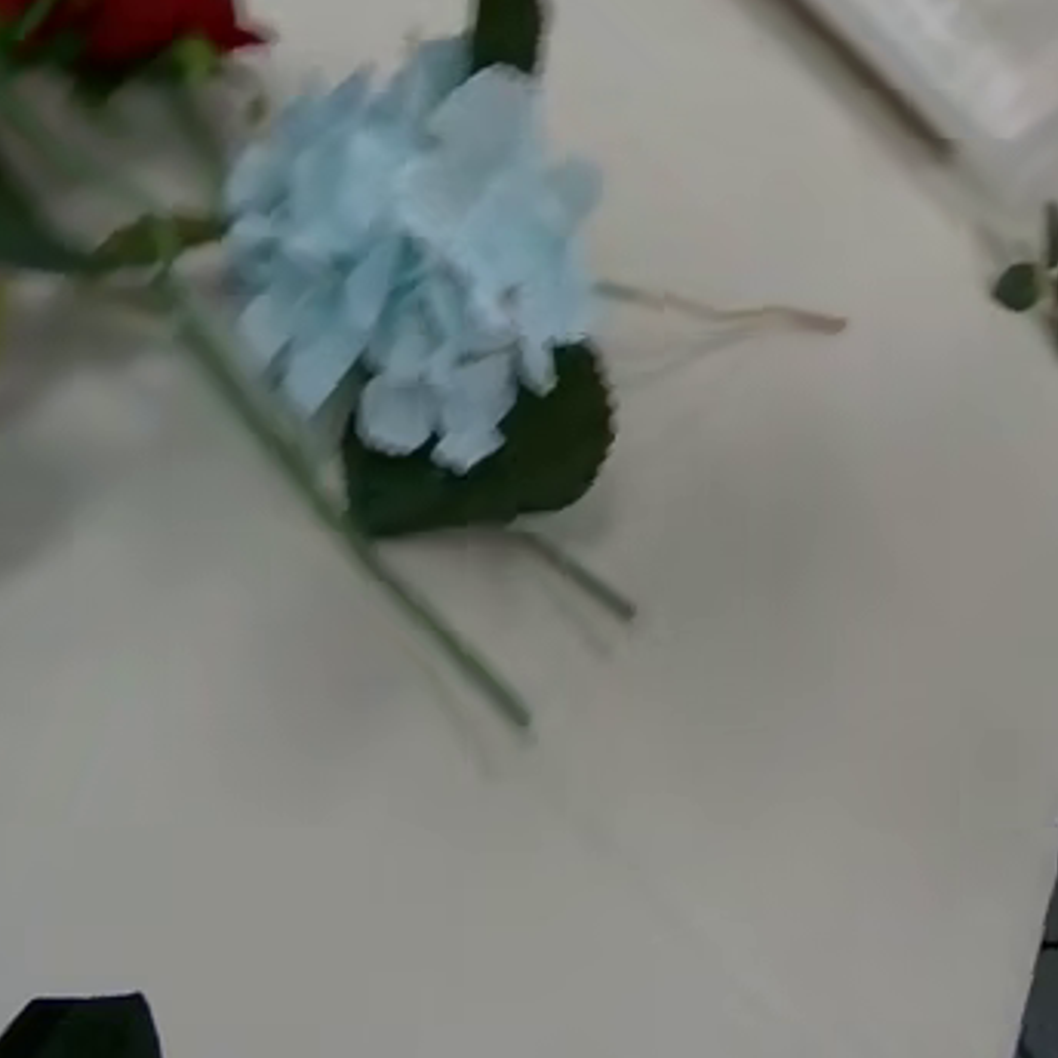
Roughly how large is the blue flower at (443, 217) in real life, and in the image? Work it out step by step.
True size ~ 12.0 cm
Endpoints: (287, 391), (541, 110)
Size in pixels = sqrt((541 - 287)**2 + (391 - 110)**2) = 379 px
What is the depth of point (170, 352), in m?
0.370
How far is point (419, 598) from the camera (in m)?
0.378
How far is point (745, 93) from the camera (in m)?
0.658
